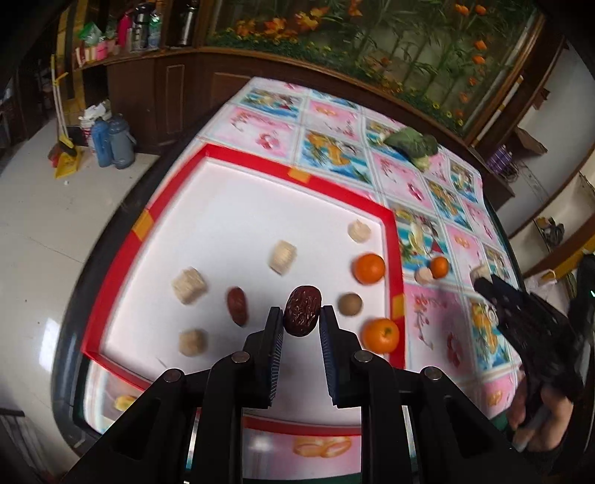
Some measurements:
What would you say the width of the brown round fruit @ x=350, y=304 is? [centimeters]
Approximately 2.4 centimeters.

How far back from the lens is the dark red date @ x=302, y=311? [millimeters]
I'd estimate 114 millimeters.

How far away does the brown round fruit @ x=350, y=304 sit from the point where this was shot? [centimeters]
Maybe 20.0 centimeters.

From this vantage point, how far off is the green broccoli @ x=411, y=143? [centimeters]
I'd estimate 44.3 centimeters.

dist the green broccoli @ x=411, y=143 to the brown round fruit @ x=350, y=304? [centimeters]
I get 44.2 centimeters.

